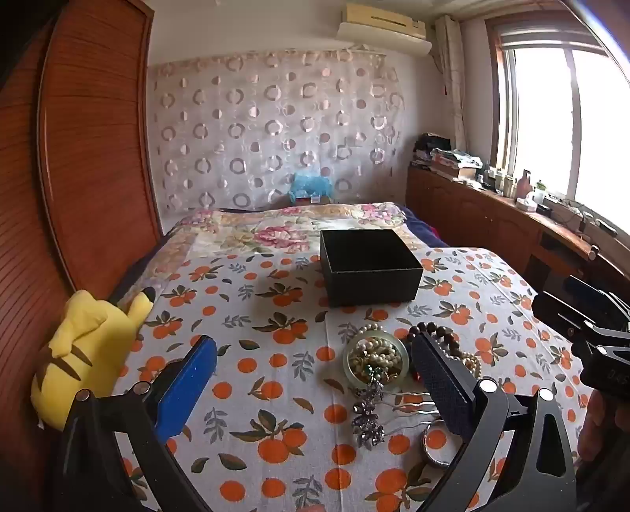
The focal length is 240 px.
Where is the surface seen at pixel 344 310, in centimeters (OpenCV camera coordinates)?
(3.9, 5.7, 31.8)

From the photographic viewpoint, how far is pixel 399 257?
37.6cm

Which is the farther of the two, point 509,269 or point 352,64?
point 352,64

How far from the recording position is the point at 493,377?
20.6cm

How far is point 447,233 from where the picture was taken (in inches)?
67.77

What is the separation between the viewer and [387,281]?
1.003ft

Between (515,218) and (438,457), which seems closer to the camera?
(438,457)

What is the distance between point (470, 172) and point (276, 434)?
2036 mm

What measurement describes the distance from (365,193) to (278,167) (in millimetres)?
843

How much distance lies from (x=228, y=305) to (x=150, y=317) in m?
0.126

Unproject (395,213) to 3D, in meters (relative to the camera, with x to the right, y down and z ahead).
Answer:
(0.515, -0.351, 1.466)

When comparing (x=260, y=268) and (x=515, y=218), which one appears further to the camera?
(x=515, y=218)

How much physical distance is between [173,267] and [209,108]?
1.588m

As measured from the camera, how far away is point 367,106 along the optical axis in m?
1.776

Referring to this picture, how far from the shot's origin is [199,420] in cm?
18.0

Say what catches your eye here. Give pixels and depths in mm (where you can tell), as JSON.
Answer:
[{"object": "orange-print cloth", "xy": [252, 354], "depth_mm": 256}, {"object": "silver flower hairpin", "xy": [368, 413], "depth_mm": 194}, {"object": "pale green bangle", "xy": [375, 362]}, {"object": "black box", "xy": [369, 264]}]

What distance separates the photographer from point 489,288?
350 millimetres

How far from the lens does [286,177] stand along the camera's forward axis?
2061 millimetres
